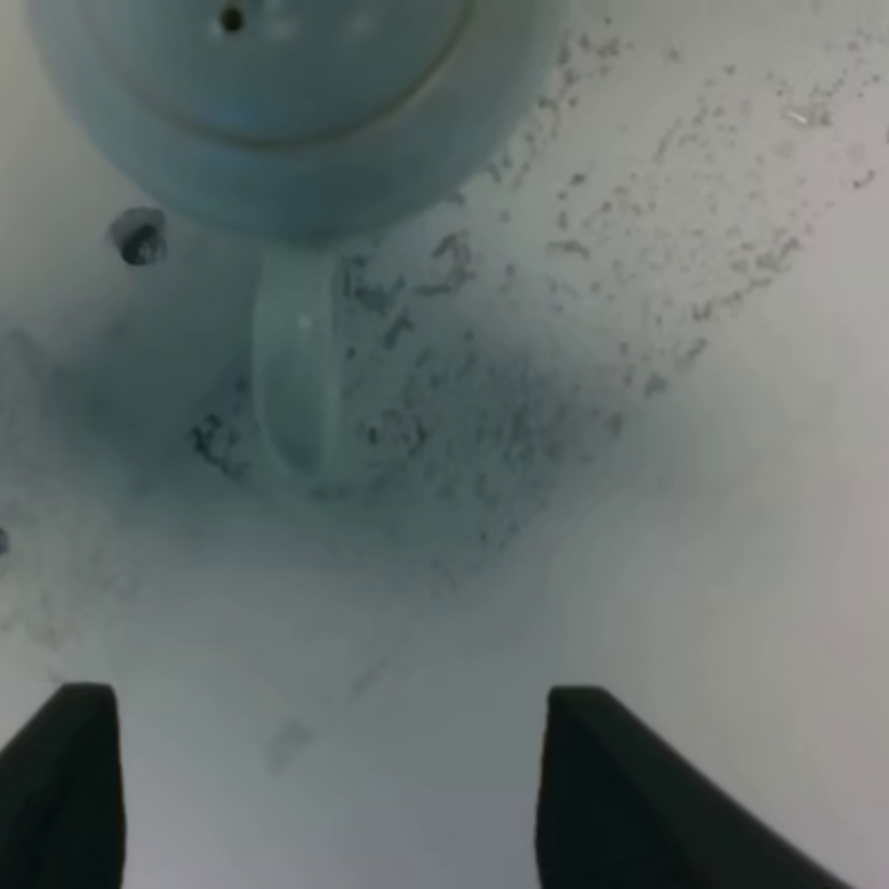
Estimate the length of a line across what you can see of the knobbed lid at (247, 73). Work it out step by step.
Physical size ≈ 5.7 cm
Opposite edges: (112, 73), (436, 73)
Size in pixels = 436 - 112 = 324 px
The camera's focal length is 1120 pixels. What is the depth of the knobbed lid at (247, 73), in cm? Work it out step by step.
Depth = focal length · physical size / size in pixels = 1120 · 5.7 / 324 = 19.7 cm
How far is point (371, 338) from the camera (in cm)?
20.7
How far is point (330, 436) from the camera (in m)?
0.213
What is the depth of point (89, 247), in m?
0.208
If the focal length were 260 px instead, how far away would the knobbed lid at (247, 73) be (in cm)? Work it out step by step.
Depth = focal length · physical size / size in pixels = 260 · 5.7 / 324 = 4.6 cm
